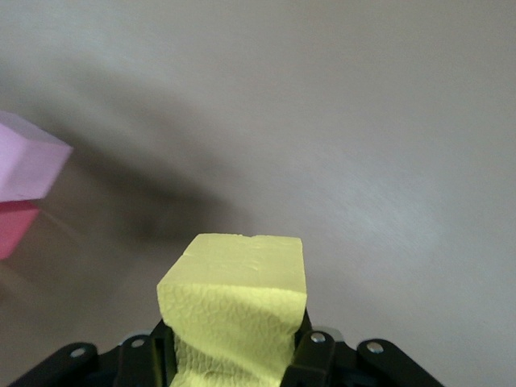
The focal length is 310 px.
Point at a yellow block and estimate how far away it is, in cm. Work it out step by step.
Pixel: (231, 297)
Edge pixels: (160, 310), (304, 310)
Apparent span = 304 - 160 = 144 px
Real span ≈ 5.6 cm
Depth = focal length * real span / apparent span = 310 * 5.6 / 144 = 12.1 cm
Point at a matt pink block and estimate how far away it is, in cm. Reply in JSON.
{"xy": [33, 156], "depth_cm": 26.5}
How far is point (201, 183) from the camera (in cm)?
30.3
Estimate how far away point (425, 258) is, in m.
0.308
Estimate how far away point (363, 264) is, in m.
0.309
